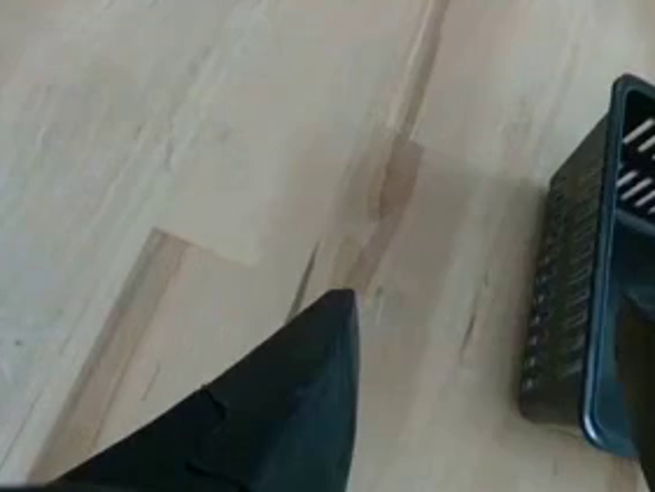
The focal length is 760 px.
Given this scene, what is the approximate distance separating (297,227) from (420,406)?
0.064 meters

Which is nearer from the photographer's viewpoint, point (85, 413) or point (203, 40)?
point (85, 413)

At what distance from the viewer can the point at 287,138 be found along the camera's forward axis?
23.4 cm

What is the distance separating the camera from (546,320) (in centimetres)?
22.9

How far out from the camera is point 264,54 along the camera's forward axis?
239mm

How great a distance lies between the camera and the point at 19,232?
20.0cm

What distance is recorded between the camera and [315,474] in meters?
0.083

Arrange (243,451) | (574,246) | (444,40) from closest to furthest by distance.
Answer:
1. (243,451)
2. (574,246)
3. (444,40)

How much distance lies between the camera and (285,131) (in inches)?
9.22

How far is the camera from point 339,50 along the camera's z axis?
0.249 m

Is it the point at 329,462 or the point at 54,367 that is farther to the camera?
the point at 54,367

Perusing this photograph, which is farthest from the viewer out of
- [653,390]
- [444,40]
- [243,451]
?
[444,40]

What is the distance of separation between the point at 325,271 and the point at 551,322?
0.070 meters

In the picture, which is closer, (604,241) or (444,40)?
(604,241)

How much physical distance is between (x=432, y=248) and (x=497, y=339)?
3.6 cm

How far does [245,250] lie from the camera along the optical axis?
22.0 cm

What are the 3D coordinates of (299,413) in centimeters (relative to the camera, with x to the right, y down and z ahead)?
(-0.2, 1.6, 7.6)

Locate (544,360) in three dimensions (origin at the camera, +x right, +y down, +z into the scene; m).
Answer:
(0.065, 0.034, 0.223)

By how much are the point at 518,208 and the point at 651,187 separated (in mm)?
49

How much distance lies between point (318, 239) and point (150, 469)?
0.544ft

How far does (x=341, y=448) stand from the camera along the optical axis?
9.6 centimetres

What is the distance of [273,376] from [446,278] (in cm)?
16.6

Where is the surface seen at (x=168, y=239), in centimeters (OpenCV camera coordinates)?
(-4.2, -0.2, 21.3)
